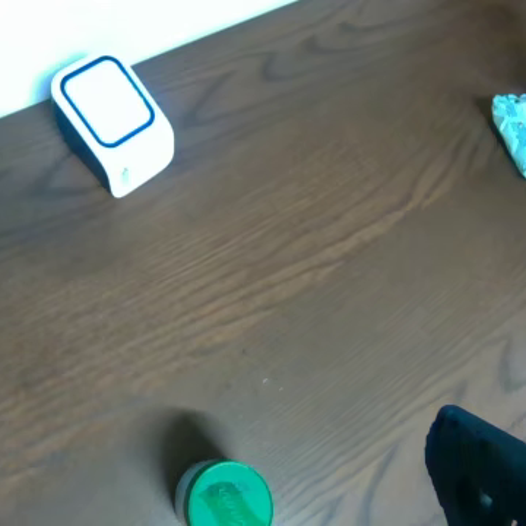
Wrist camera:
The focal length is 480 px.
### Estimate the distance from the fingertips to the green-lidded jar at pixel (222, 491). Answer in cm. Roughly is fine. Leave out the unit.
30

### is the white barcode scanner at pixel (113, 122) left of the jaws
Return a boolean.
True

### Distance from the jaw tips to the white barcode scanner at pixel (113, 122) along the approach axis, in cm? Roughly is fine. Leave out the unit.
42

